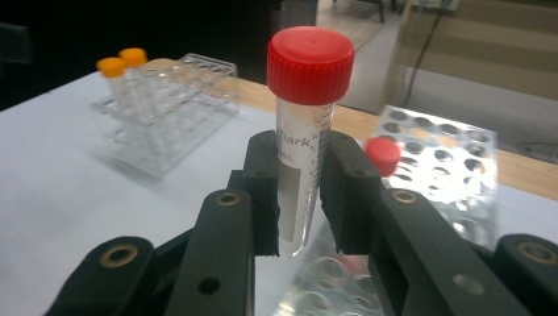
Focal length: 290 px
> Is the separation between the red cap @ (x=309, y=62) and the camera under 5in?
Yes
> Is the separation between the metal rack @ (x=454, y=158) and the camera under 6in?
No
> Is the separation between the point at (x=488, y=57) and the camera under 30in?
No
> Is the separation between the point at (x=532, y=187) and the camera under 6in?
No
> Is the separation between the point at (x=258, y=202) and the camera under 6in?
Yes
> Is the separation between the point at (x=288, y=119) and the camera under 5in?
Yes
